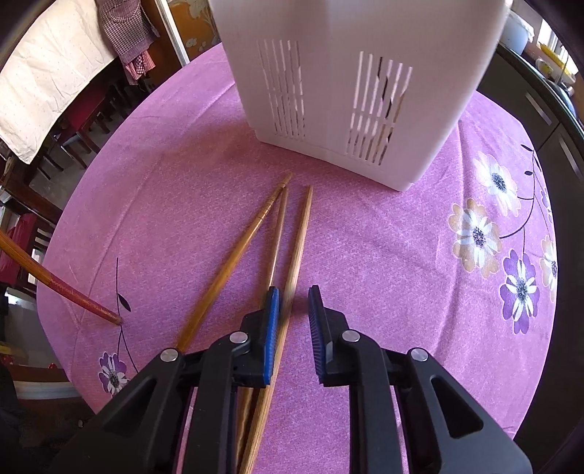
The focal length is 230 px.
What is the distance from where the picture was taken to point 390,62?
0.066 meters

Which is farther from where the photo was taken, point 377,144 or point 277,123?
point 277,123

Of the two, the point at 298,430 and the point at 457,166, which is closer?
the point at 298,430

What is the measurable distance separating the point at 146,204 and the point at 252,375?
0.553 ft

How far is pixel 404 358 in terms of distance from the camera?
6.7 centimetres

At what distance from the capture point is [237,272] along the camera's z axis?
0.139 meters

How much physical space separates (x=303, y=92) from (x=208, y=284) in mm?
130

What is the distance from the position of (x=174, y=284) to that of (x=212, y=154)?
0.112m

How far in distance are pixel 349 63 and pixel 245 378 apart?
13.5cm

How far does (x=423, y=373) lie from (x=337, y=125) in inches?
5.11

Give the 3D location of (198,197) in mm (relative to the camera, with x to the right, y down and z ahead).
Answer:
(-71, -34, 162)

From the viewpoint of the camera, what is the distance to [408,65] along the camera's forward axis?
6.2 centimetres

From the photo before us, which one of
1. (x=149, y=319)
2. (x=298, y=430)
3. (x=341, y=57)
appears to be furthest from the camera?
(x=149, y=319)

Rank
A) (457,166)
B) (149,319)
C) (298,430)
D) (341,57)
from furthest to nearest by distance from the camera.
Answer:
(457,166) → (149,319) → (298,430) → (341,57)

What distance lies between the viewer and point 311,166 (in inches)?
6.37

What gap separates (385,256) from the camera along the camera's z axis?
0.134 metres

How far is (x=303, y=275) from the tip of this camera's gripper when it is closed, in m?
0.018

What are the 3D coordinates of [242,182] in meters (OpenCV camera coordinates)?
(-0.035, -0.044, 0.162)

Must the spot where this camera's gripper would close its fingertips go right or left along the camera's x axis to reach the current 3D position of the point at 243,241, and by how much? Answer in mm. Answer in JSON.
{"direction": "left", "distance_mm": 31}

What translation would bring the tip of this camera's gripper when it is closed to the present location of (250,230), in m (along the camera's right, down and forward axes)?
(-0.027, -0.043, 0.015)

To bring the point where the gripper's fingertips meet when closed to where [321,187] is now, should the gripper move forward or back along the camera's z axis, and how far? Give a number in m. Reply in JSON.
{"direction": "forward", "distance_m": 0.025}

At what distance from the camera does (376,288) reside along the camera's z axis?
128 millimetres

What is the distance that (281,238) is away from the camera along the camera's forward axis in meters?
0.144

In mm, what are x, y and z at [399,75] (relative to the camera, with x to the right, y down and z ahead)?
(48, -72, 69)

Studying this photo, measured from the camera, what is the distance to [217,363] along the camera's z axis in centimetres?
6.5

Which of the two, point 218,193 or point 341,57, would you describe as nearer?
point 341,57

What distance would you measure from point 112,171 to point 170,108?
0.106 meters
